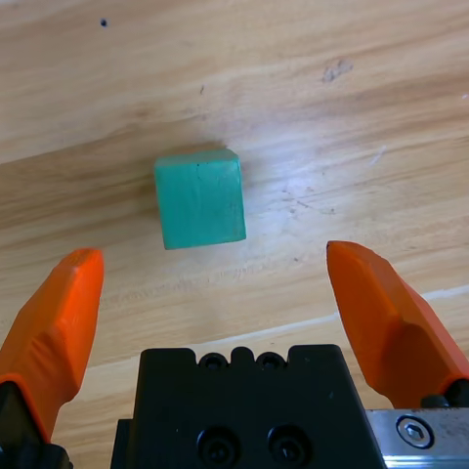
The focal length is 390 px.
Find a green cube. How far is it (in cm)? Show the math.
Location: (199, 198)
Opposite edges: (158, 203), (243, 194)
Size in the image = sqrt((243 - 158)**2 + (203 - 194)**2) = 85 px
Actual size ~ 4.0 cm
Distance = focal length * actual size / size in the image = 390 * 4.0 / 85 = 18.4 cm
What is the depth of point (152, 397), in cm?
7.2
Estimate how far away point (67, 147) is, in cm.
21.0
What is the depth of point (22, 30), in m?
0.19
